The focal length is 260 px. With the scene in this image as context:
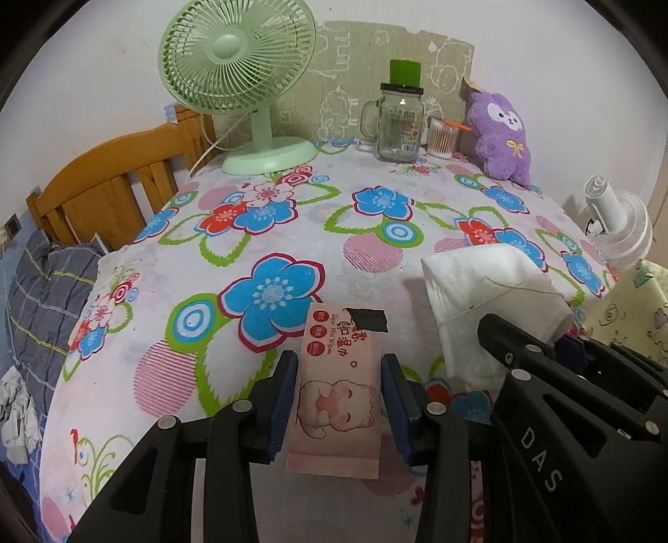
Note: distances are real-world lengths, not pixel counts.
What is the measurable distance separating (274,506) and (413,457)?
0.089 m

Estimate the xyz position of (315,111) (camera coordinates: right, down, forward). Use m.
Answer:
(-0.044, -0.374, 0.436)

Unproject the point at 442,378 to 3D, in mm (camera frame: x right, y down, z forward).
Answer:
(66, 54, 145)

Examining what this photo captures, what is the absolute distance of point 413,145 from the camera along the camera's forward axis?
36.2cm

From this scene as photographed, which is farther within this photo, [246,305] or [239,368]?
[246,305]

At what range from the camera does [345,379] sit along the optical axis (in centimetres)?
11.2

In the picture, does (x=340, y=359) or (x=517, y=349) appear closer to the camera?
(x=517, y=349)

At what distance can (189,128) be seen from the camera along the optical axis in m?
0.391

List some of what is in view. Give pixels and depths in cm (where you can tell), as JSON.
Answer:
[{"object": "glass mug jar", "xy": [399, 121]}, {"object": "cotton-swab tub", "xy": [443, 138], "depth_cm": 40.3}, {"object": "flowered tablecloth", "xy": [292, 217], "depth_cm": 26.7}, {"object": "white cloth", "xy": [489, 288], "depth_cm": 11.4}, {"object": "green desk fan", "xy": [238, 71]}, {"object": "wooden headboard", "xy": [109, 184]}]

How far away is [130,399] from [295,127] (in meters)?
0.545

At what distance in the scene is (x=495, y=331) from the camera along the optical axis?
0.328 ft

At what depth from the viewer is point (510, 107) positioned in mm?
345

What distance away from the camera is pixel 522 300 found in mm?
99

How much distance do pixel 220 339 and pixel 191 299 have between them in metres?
0.054

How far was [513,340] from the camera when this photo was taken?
88mm

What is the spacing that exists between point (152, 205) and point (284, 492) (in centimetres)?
71.9

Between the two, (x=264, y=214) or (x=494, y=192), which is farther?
(x=494, y=192)

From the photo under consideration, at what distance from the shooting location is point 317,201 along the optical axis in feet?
0.952
